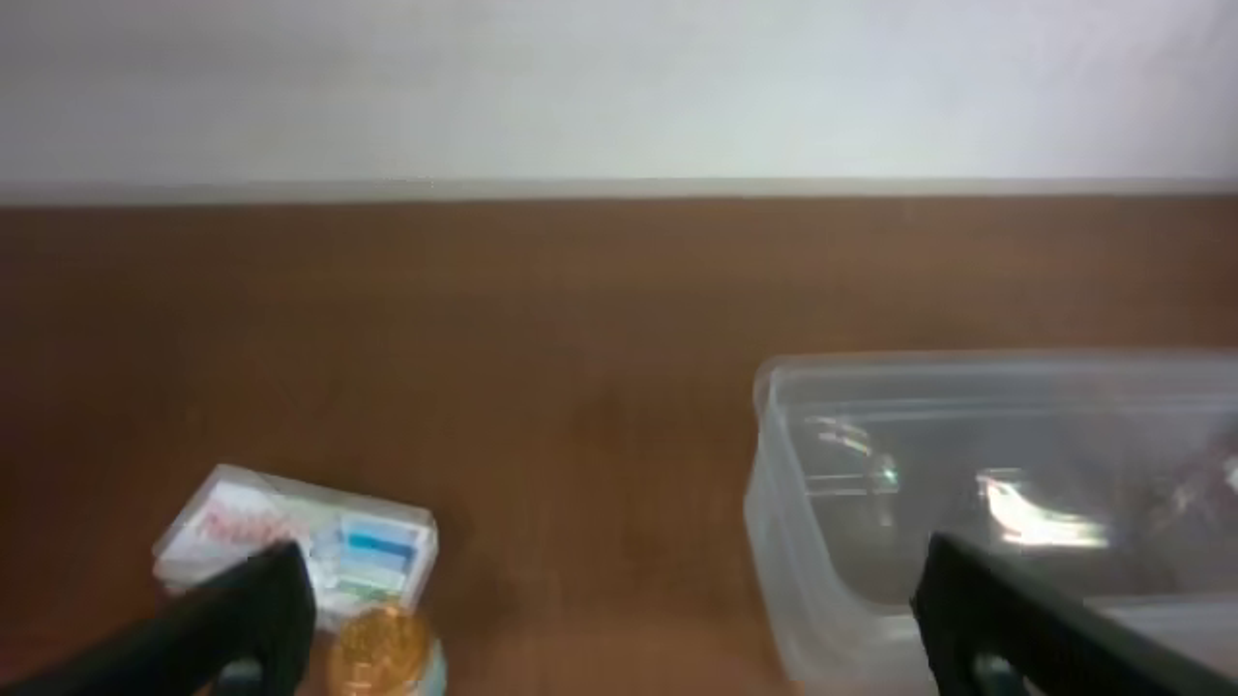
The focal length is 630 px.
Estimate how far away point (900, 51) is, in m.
0.57
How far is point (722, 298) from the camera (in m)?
0.52
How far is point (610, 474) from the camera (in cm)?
38.1
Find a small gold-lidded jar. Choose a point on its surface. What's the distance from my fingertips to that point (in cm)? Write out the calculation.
Where the fingertips would meet: at (615, 572), depth ≈ 9.5 cm
Small gold-lidded jar: at (383, 664), depth ≈ 24.2 cm
Forward = object depth − fingertip depth = 24.2 − 9.5 = 14.7 cm
Right of the fingertips ≈ -9.1 cm
Down from the fingertips ≈ 8.9 cm
Total distance = √(forward² + right² + down²) = √(14.7² + (-9.1)² + 8.9²) = 19.4 cm
